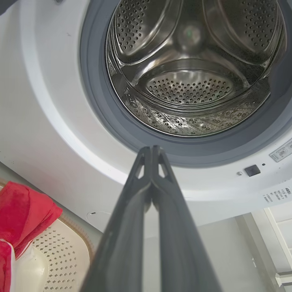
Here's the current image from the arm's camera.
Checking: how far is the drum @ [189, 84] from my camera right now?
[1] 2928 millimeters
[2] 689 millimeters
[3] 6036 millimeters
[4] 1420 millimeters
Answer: 2
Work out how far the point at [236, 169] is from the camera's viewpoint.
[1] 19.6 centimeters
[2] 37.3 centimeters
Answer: 2
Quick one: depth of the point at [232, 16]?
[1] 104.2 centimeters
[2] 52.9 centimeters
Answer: 2
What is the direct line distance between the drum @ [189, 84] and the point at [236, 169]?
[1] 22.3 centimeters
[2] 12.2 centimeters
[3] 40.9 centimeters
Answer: 3
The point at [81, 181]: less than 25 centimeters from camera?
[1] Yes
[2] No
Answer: 2
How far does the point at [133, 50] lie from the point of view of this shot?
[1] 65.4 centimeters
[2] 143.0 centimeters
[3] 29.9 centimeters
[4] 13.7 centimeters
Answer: 1
